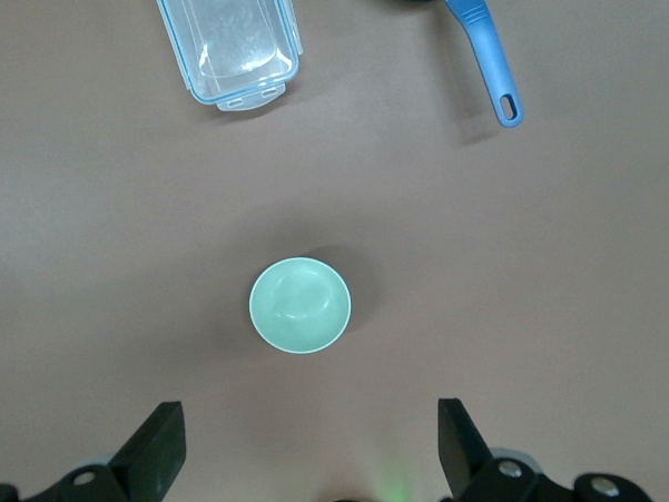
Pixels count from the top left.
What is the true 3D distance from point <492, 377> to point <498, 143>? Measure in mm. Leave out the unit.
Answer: 349
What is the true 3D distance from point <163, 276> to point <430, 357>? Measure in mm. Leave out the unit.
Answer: 406
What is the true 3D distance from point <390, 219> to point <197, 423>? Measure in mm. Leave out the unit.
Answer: 423
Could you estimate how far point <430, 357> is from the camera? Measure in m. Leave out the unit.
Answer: 0.643
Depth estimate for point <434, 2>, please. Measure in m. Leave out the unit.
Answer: 0.542
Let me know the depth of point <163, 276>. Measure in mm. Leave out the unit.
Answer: 608
